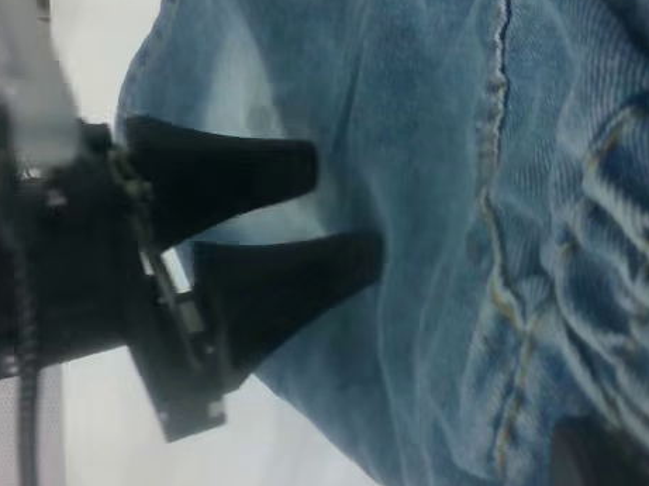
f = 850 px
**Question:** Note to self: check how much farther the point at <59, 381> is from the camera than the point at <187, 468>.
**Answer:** 438 mm

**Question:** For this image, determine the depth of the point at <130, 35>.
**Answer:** 653 mm

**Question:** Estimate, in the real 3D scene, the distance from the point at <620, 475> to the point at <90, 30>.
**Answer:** 754 mm

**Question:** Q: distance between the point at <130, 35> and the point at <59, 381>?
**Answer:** 509 mm

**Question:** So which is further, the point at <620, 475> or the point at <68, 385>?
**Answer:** the point at <68, 385>

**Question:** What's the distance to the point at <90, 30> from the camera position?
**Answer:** 777 mm

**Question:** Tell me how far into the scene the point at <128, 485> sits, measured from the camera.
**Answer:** 732 mm

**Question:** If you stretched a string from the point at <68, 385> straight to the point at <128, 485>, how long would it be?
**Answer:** 289 mm

